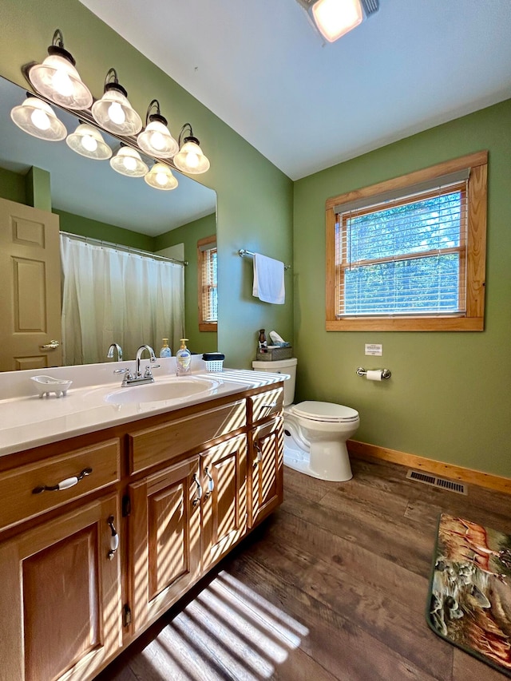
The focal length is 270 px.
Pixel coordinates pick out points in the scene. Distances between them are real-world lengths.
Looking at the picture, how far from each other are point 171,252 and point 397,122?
1.82 metres

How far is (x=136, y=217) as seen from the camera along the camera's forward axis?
4.77 feet

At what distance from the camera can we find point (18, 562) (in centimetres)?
60

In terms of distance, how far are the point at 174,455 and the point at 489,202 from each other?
2.37 meters

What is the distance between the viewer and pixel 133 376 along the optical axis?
1288mm

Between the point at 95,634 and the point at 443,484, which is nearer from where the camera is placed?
the point at 95,634

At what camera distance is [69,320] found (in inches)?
46.4

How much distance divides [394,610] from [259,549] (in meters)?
0.58

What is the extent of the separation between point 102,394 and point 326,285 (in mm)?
1950

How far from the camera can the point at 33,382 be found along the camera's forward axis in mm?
1007

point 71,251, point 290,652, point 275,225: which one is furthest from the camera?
point 275,225

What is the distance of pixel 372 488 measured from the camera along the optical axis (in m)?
1.81

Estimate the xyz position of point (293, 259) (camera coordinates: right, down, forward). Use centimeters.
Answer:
(37, -78, 260)

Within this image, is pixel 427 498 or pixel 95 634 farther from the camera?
pixel 427 498

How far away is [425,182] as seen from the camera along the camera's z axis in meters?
1.94

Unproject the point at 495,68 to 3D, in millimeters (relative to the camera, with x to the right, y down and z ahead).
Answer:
(1338, -1518, 1505)

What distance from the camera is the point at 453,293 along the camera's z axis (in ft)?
6.24

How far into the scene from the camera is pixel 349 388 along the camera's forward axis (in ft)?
7.62

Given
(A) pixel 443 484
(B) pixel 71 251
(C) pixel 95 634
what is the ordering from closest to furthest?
(C) pixel 95 634 → (B) pixel 71 251 → (A) pixel 443 484

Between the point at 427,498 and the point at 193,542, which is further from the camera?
the point at 427,498

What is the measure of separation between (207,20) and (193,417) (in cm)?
181

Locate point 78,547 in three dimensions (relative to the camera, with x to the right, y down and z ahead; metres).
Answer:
(-0.46, 0.54, 0.71)

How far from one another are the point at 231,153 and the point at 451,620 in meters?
2.69
